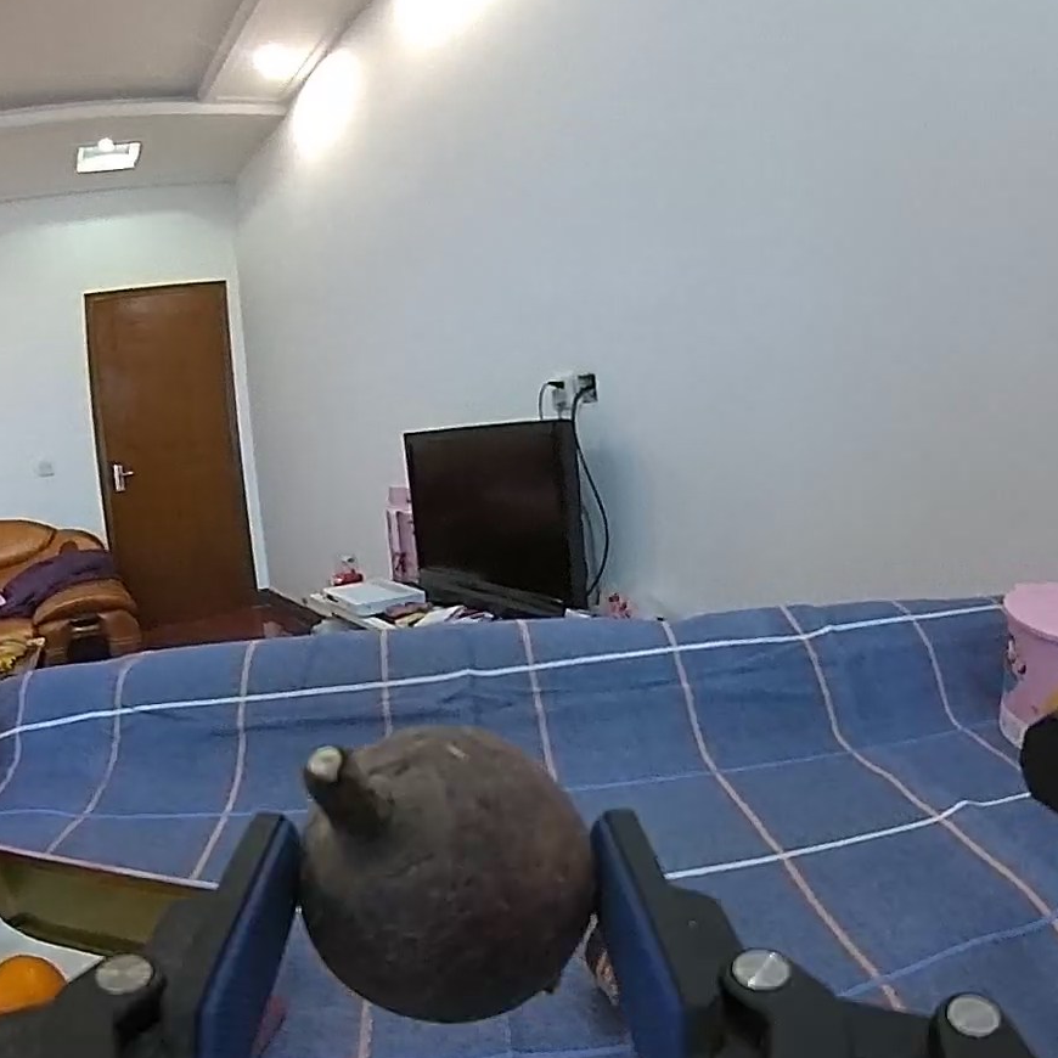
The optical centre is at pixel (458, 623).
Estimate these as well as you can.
Q1. Along the camera axes (x right, y down, z forward), how far is the TV from the camera in each direction? Give signed values in centimeters.
A1. 13.4, -38.2, 188.3

